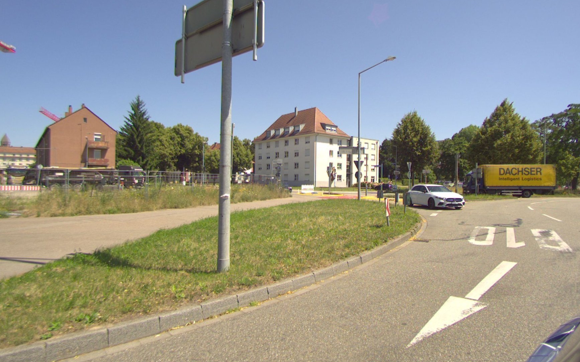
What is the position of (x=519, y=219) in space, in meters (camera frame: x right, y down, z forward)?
(8.68, 1.42, 12.70)

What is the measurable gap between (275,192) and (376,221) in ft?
57.0

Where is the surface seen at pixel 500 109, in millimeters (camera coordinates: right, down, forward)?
(27062, -8893, 43214)

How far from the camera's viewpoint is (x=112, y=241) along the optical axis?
27.8 ft

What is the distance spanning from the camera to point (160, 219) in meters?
12.7

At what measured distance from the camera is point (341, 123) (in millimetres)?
75815

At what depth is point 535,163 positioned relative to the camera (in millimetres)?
36829

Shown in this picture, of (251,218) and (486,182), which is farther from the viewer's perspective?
(486,182)

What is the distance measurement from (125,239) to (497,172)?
39.9 m

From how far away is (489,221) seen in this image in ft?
41.2

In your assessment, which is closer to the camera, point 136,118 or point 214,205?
point 214,205

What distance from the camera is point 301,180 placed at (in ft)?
252

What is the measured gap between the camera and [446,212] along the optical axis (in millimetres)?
16049

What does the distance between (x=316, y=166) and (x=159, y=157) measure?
33995 mm

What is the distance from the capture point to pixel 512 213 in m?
15.3

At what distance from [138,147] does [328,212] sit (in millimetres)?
64837

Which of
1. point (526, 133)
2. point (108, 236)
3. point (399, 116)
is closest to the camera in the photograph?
point (108, 236)

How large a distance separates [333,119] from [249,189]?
54.8 metres

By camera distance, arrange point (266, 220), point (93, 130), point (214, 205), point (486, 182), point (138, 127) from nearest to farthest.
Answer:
point (266, 220)
point (214, 205)
point (486, 182)
point (93, 130)
point (138, 127)

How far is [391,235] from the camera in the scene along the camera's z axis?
8256 millimetres

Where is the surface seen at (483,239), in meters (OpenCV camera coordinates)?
(5.07, 1.46, 8.81)

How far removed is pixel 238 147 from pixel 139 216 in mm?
60919

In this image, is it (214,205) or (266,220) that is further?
(214,205)
